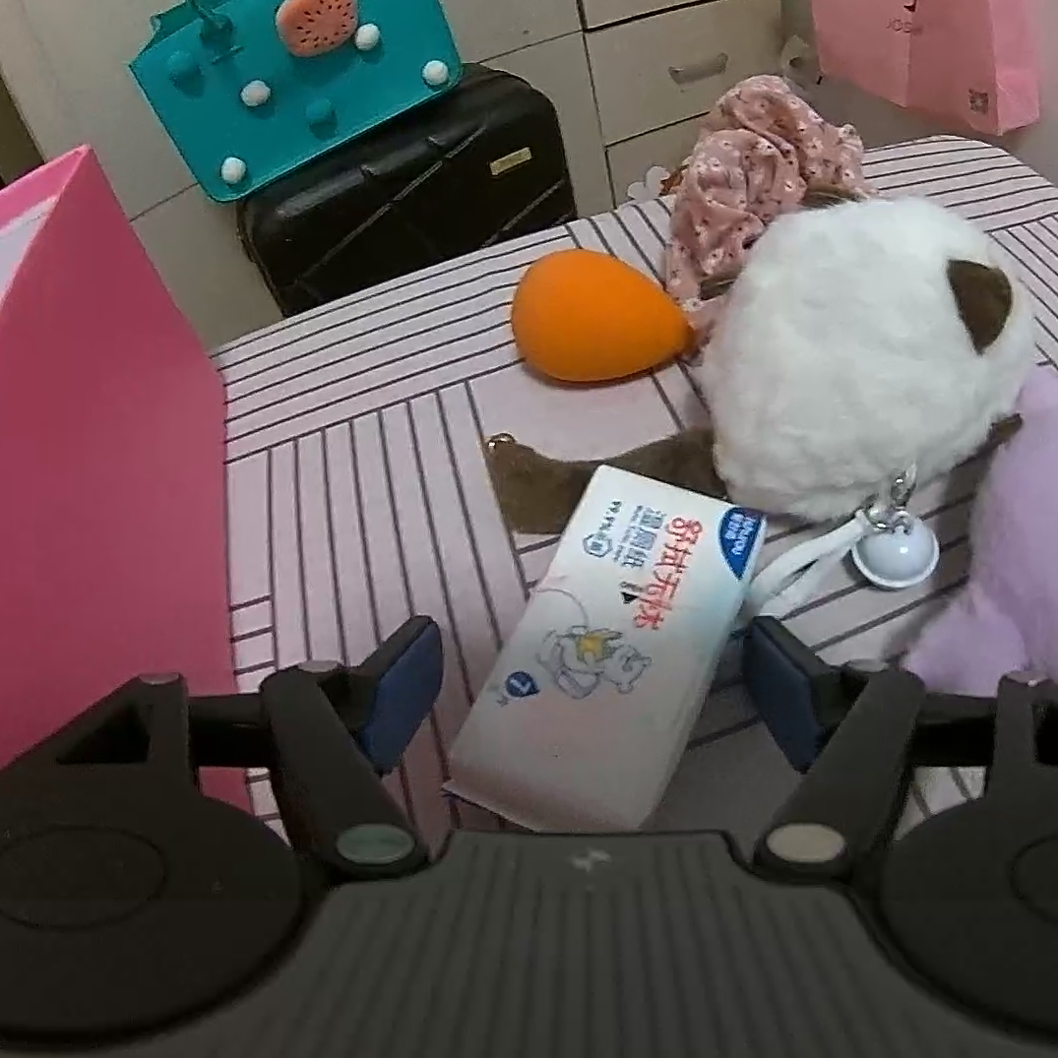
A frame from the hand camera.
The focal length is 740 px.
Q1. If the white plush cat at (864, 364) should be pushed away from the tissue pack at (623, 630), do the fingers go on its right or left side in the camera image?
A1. left

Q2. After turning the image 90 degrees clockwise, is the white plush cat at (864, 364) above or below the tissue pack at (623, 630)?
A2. below

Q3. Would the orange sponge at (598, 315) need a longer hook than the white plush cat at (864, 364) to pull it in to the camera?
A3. yes

